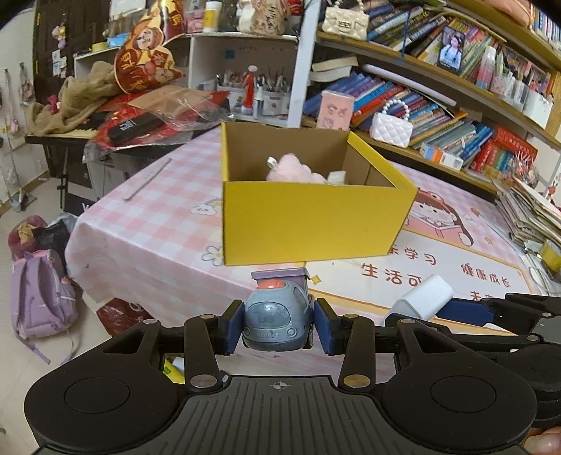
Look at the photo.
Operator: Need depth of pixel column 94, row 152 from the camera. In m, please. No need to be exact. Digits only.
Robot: 0.55
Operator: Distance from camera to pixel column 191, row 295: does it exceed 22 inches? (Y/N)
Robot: N.
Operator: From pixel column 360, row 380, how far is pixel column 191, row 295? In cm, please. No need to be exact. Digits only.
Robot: 31
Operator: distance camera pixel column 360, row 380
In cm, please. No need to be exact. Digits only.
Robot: 6
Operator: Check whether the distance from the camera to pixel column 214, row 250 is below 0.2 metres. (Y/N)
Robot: N.
